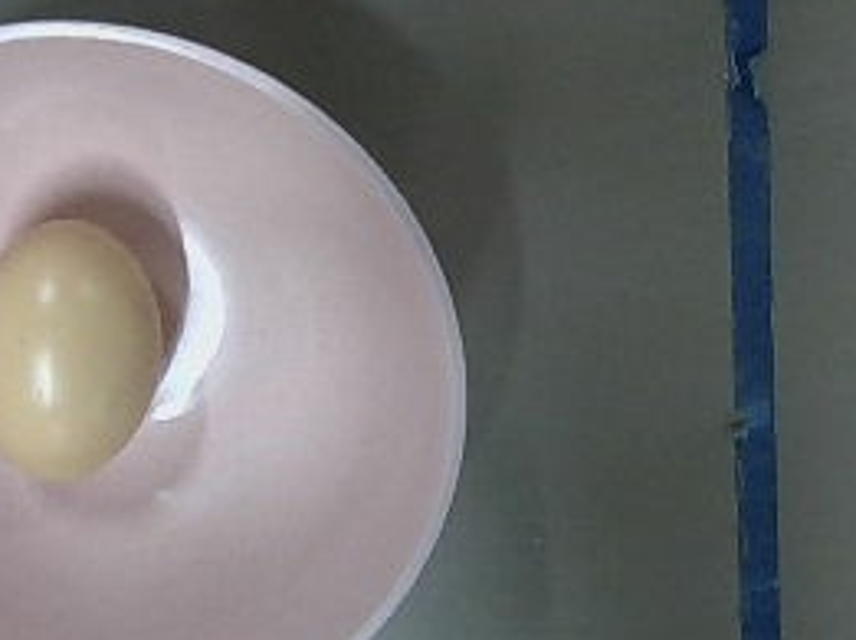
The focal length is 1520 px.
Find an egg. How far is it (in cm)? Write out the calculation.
Pixel: (67, 339)
Edges: (63, 221), (63, 480)
Size in pixels = 480 − 221 = 259 px
True size ≈ 5.7 cm
Depth = focal length × true size ÷ size in pixels = 1520 × 5.7 ÷ 259 = 33.5 cm
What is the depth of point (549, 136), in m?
0.360
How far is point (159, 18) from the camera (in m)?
0.351
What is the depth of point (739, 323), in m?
0.372
